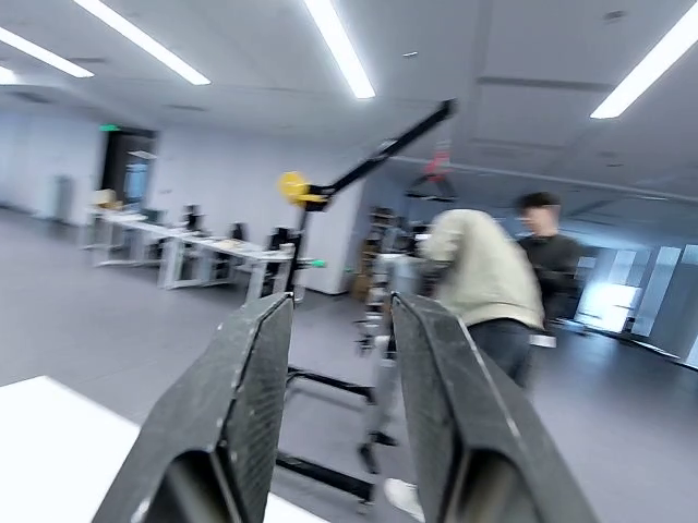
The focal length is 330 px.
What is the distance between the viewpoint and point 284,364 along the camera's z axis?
88mm

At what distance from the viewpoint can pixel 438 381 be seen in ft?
0.20

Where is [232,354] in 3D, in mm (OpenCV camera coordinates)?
(-23, 15, 67)

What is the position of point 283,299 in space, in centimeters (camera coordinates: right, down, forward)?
(-1.7, 0.5, 9.0)

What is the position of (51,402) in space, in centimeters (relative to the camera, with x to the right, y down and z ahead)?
(-51.5, 21.2, 57.5)

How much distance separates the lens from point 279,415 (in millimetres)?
82

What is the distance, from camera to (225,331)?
0.240 ft

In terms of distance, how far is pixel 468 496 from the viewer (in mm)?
55

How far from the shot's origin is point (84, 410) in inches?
22.78

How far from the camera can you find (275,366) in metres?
0.08

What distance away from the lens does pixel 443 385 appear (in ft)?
0.20

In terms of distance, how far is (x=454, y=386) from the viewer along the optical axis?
0.198 ft

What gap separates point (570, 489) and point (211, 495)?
57 millimetres
